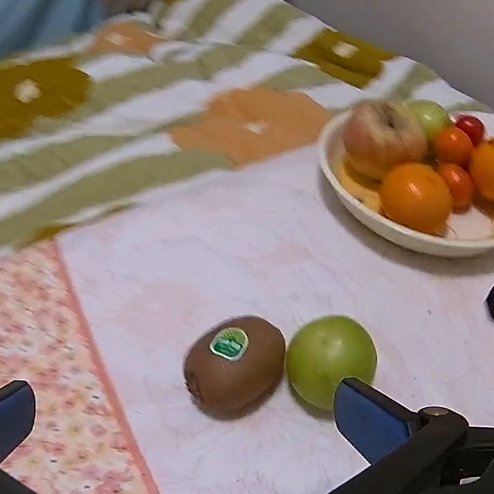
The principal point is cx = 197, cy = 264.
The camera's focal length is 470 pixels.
Determine the vector, in centimetres, from the camera's origin to the green apple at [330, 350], with components along x right, y down, z forward.

7.8, 3.9, 24.1

Determine the 3D coordinates of the brown kiwi in the camera frame, defined as x right, y down, z forward, and express them in centimetres.

2.8, 4.6, 25.2

